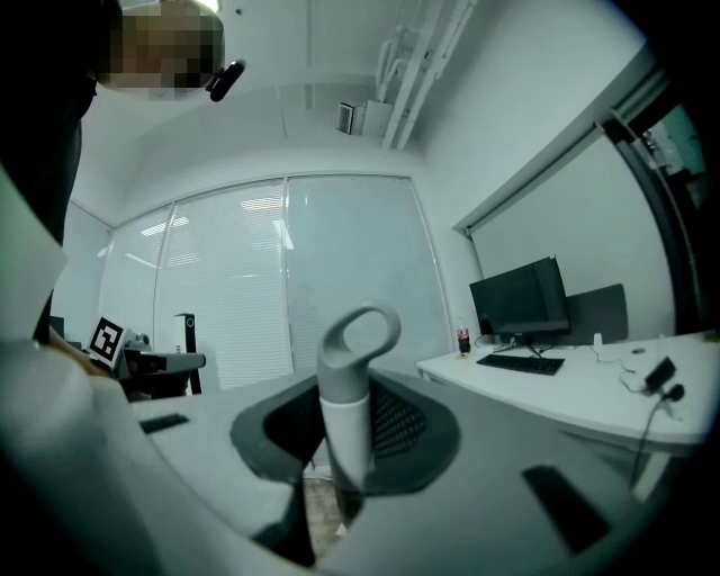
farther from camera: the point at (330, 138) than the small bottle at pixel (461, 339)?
yes

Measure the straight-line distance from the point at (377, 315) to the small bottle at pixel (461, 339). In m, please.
about 0.607 meters

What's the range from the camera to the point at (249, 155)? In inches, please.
about 50.3 inches

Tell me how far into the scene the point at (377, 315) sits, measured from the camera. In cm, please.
about 113.3 centimeters

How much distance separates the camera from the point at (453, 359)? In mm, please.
about 955 millimeters

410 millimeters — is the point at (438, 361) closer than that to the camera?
no

